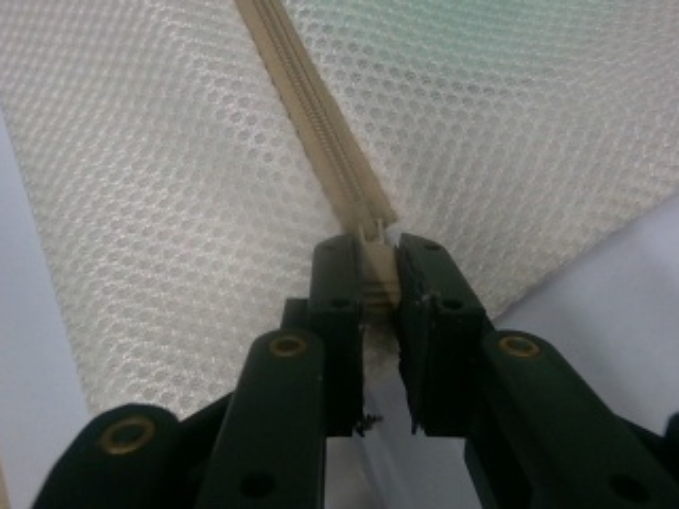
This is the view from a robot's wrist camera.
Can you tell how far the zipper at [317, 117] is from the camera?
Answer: The zipper at [317, 117] is at a depth of 13.0cm.
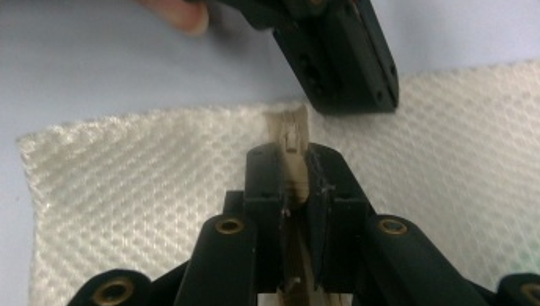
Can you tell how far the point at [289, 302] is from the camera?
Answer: The point at [289, 302] is at a depth of 8.5cm.
